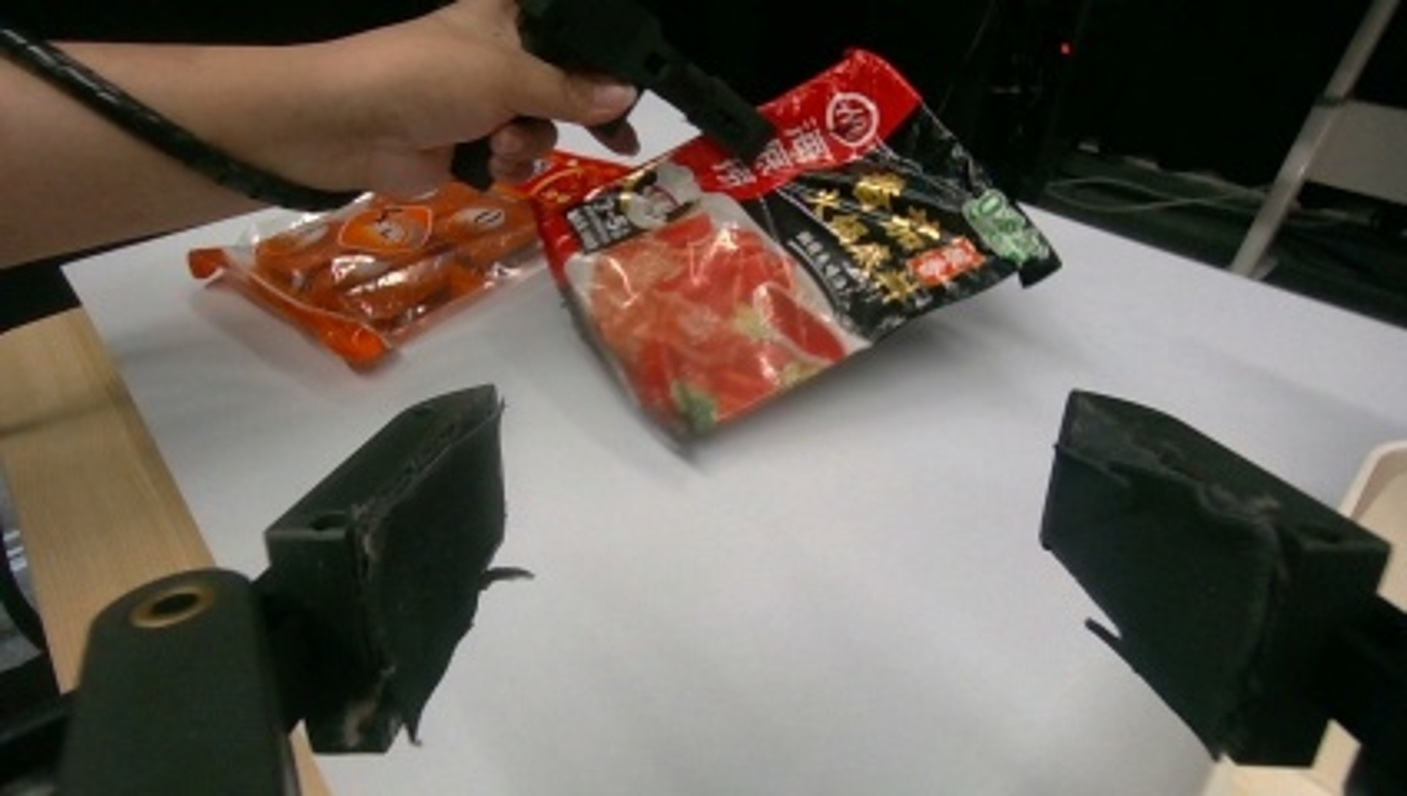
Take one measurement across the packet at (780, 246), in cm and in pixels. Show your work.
Real size ≈ 19.7 cm
Edges: (592, 338), (967, 155)
Apparent size = sqrt((967 - 592)^2 + (338 - 155)^2) = 417 px
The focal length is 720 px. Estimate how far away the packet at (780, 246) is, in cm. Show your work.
Depth = focal length * real size / apparent size = 720 * 19.7 / 417 = 34.0 cm
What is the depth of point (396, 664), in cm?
6.9
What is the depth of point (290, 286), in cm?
39.8
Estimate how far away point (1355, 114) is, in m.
1.275
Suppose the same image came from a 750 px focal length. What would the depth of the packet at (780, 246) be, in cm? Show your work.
Depth = focal length * real size / apparent size = 750 * 19.7 / 417 = 35.4 cm
